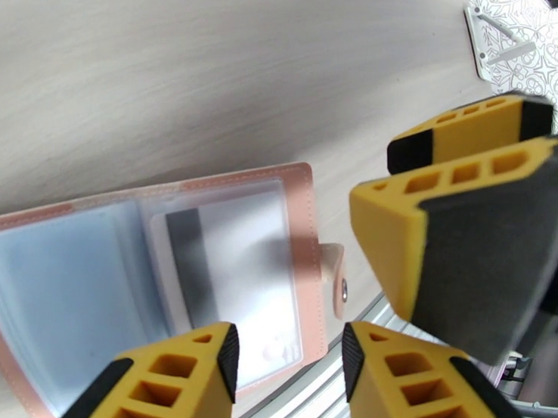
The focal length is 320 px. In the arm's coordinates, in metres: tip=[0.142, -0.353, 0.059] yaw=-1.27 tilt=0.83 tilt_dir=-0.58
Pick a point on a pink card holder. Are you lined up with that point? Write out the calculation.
Pink card holder: pixel (82, 281)
Spot straight below the gripper: (209, 296)
Error right in the image: about -0.055 m
Error up in the image: about 0.014 m
Image right, in the arm's axes = (cos(yaw), sin(yaw)) = (cos(-1.27), sin(-1.27)) = (0.296, -0.955)
Image up, in the arm's axes = (-sin(yaw), cos(yaw)) = (0.955, 0.296)
Move = error right * image right + error up * image up = -0.055 * (0.296, -0.955) + 0.014 * (0.955, 0.296) = (-0.003, 0.057) m
Goal = tip + move = (0.142, -0.353) + (-0.003, 0.057) = (0.139, -0.296) m
Length of the move = sqrt((-0.003)^2 + 0.057^2) = 0.057 m
Lined up (within 0.02 m)? 0.057 >= 0.02, so no
